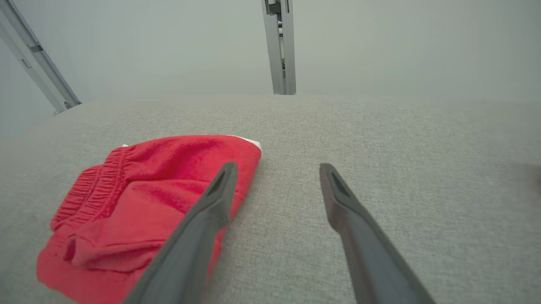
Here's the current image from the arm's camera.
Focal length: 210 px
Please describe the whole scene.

A crumpled red piece of fabric with a ribbed band lies on the left of a plain, light grey textured surface. Two dark gripper fingers reach in from the bottom of the view. Behind the surface is a pale wall or panel with metal rails or posts.

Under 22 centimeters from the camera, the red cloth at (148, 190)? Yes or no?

Yes

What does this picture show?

A gripper's two dark fingers are open above a grey surface, with a crumpled red piece of fabric lying on the left.

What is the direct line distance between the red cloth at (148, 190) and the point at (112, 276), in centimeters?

Approx. 6.1 centimeters

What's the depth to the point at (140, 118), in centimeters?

Approx. 36.7 centimeters

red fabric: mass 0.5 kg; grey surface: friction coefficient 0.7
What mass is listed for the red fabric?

0.5 kg

